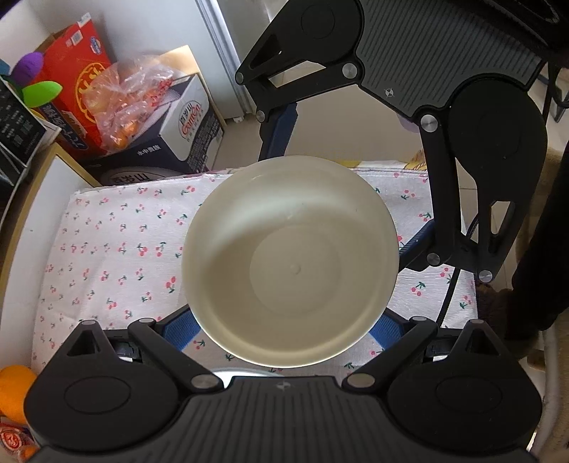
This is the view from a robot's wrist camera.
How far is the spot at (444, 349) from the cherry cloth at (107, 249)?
Best guess: 0.357 metres.
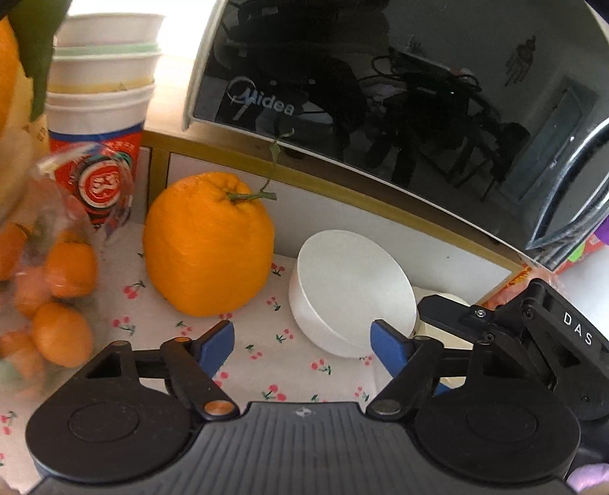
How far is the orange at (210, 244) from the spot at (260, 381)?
Best guess: 0.105 metres.
